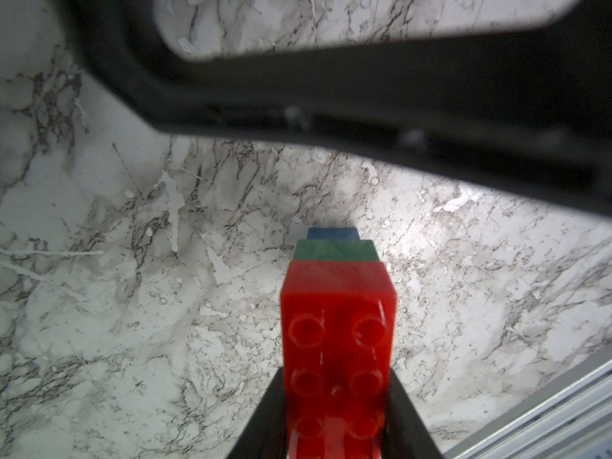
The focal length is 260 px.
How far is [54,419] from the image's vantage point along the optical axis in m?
0.223

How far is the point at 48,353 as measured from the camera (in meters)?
0.199

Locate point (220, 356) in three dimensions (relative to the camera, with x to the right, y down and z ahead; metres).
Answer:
(-0.062, 0.088, 0.196)

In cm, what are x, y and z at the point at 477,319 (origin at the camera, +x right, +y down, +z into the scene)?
(12.6, 6.2, 17.5)

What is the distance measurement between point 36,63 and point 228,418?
24.4 cm

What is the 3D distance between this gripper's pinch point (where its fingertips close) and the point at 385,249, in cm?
8.9

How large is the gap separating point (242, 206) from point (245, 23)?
8.4 centimetres

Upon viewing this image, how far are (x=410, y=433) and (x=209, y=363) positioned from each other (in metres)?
0.175

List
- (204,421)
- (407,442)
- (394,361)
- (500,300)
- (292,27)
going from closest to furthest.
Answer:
1. (407,442)
2. (292,27)
3. (500,300)
4. (394,361)
5. (204,421)

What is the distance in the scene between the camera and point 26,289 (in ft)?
0.596

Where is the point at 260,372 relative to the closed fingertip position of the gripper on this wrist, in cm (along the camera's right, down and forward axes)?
(-4.4, 5.1, 10.6)

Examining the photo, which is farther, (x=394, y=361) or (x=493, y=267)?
(x=394, y=361)

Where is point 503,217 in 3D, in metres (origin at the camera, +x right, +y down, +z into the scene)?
(0.123, -0.007, 0.149)

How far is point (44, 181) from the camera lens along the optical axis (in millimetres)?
156

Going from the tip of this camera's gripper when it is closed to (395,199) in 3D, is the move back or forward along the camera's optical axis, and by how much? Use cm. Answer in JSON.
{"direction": "forward", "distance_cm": 5.6}

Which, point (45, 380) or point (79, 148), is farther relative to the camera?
point (45, 380)

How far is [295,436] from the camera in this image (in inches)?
3.00

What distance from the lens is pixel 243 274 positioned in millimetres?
171

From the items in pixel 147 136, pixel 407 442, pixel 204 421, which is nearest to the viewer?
pixel 407 442

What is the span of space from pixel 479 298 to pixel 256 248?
156 millimetres

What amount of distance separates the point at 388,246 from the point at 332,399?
10.5 centimetres

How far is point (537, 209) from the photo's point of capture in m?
0.146

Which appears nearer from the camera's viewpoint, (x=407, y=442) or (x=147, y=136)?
(x=407, y=442)

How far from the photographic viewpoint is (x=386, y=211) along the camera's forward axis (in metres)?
0.152

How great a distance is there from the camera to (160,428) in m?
0.225

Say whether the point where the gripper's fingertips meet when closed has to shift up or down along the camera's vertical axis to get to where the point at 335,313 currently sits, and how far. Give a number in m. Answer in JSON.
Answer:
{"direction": "up", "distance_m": 0.031}

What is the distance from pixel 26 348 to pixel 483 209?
0.321 meters
